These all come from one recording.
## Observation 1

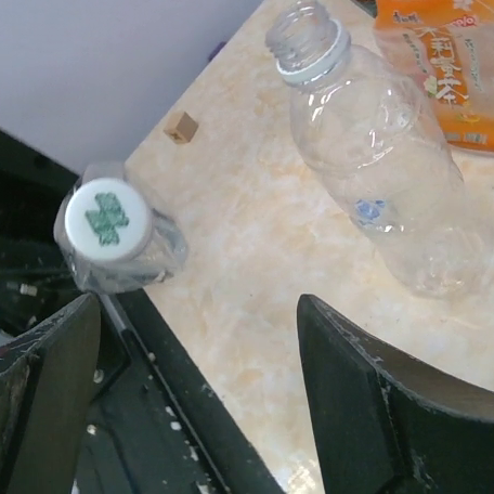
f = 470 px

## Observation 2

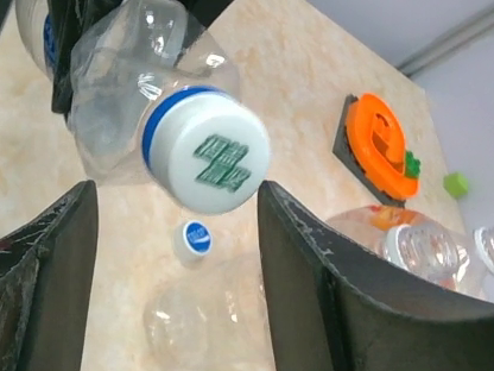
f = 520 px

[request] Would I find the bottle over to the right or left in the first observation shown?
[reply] right
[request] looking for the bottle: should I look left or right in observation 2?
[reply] left
